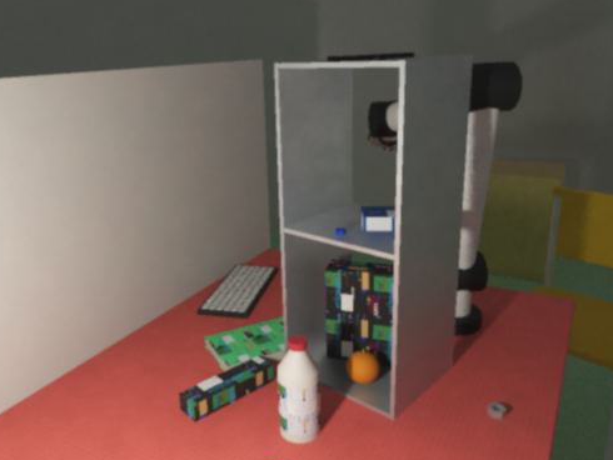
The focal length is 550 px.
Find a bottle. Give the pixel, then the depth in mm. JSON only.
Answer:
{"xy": [299, 393], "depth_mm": 884}

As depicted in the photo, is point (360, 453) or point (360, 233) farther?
point (360, 233)

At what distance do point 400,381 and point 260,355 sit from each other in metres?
0.302

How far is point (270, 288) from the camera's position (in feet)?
4.917

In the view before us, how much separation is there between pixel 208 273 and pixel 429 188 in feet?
2.572

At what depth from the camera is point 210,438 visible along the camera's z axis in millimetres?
923

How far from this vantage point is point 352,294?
42.79 inches

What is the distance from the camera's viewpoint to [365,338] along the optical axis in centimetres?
110.9

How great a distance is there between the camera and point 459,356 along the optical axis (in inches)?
45.84

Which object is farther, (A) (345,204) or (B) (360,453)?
(A) (345,204)

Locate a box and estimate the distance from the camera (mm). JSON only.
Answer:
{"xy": [225, 388], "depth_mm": 998}

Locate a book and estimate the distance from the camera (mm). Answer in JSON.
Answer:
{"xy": [248, 344], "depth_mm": 1170}

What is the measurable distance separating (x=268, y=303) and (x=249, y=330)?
0.190m

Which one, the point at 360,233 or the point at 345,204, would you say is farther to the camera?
the point at 345,204

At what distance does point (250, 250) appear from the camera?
169.6 centimetres

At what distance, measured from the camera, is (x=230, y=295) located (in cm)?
141.6

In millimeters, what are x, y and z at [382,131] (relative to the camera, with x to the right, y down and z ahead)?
(189, -247, 1406)

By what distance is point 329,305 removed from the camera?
1.108 metres

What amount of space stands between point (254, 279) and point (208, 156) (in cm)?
35.6

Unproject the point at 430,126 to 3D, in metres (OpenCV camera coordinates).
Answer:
(0.193, -0.161, 0.877)
